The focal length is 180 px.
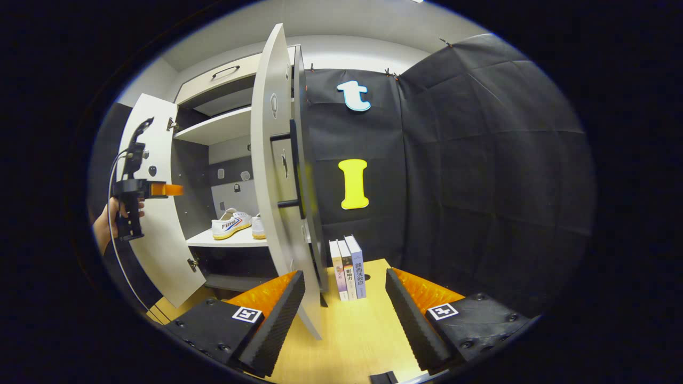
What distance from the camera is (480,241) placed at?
558 millimetres

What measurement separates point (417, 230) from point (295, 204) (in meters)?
0.916

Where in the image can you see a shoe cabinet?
(235, 128)

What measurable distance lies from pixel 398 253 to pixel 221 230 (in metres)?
1.001

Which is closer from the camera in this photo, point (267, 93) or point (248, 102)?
point (267, 93)

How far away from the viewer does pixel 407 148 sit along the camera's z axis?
3.084ft

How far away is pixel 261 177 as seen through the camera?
0.170 m

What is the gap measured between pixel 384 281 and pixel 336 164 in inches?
26.53

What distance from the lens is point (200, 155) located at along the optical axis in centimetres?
55.4

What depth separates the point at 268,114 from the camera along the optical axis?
7.25 inches

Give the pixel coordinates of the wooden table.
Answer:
(352, 341)

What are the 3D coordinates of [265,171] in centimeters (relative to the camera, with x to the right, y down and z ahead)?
(-8.3, -3.1, 17.2)

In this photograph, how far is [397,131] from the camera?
3.074 feet

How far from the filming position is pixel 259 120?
16.2 cm

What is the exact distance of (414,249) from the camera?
96.0 cm

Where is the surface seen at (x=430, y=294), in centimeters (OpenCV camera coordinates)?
(5.8, 7.2, 8.2)

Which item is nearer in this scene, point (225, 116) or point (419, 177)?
point (225, 116)

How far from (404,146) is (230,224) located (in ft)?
3.278

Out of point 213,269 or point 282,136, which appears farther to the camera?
point 213,269
